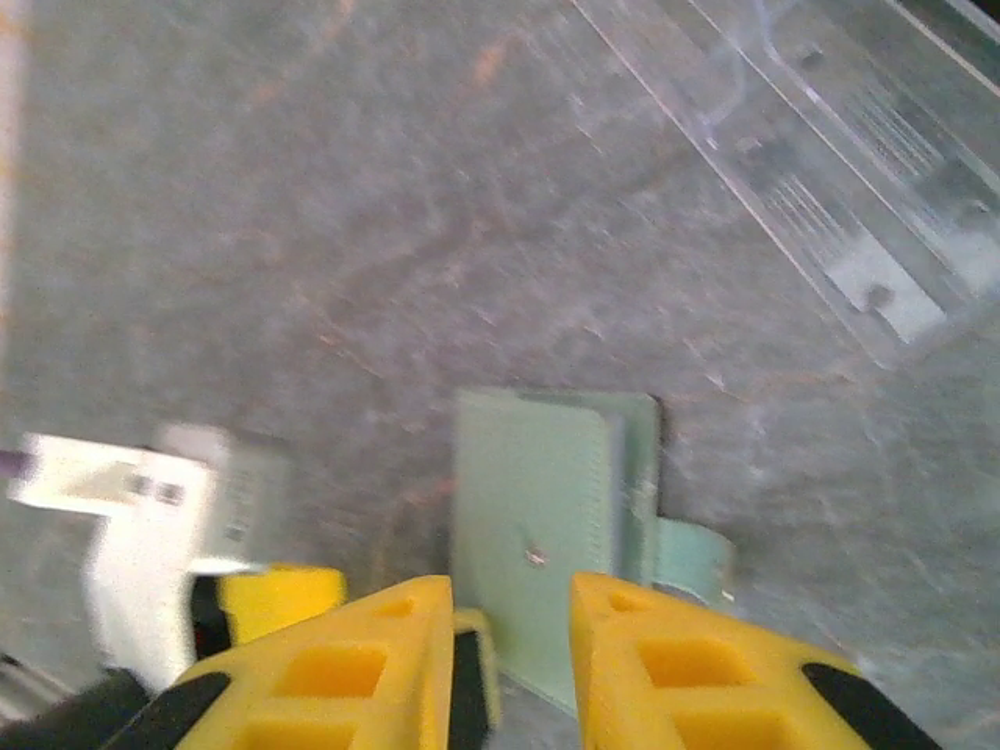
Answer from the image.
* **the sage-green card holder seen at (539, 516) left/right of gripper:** right
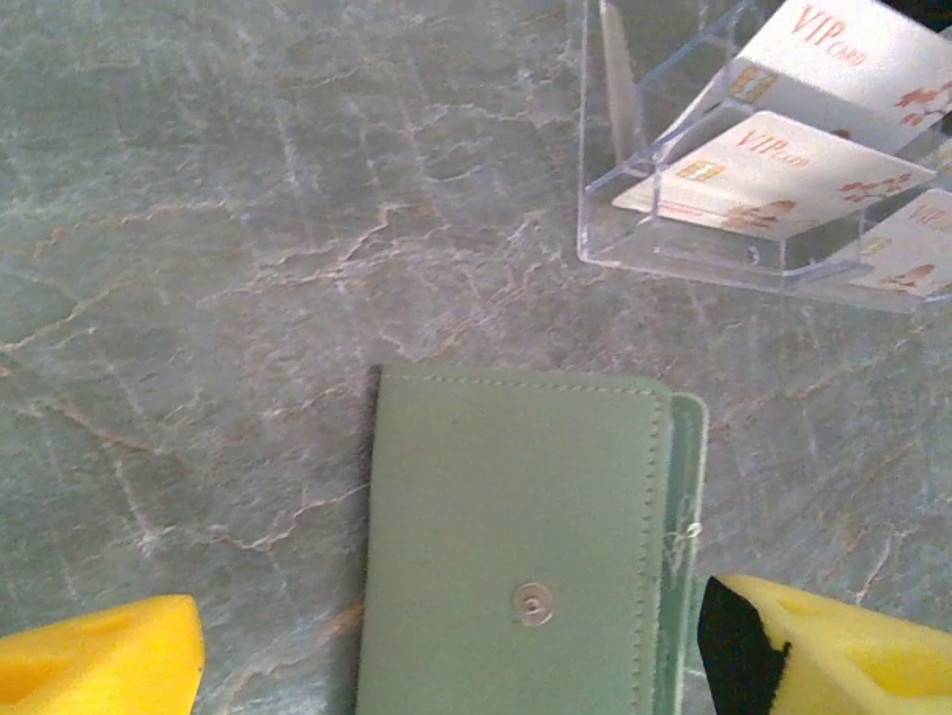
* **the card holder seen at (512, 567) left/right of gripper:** right
